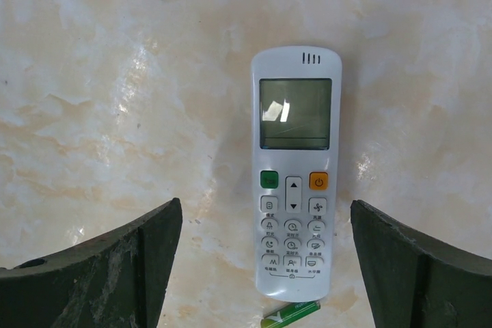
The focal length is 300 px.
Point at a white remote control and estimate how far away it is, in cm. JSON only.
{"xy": [296, 72], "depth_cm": 14.7}
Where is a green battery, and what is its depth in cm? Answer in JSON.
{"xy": [288, 314], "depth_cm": 19.7}
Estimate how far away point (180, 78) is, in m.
0.172
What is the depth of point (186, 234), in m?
0.196
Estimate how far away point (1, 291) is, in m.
0.049
